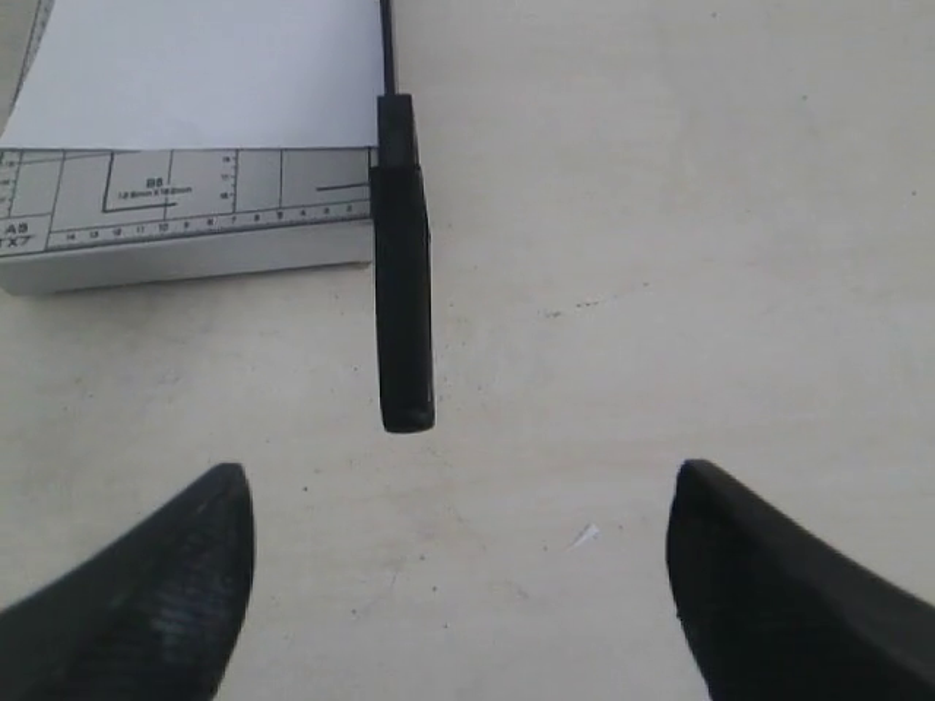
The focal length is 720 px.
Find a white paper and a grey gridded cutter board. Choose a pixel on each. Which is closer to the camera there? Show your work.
White paper: at (127, 73), depth ≈ 35.4 cm
Grey gridded cutter board: at (89, 218), depth ≈ 31.8 cm
Compare the depths: 31.8 < 35.4
Answer: grey gridded cutter board
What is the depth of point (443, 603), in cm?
27.7
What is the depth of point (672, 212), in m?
0.344
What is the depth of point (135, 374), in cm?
32.4
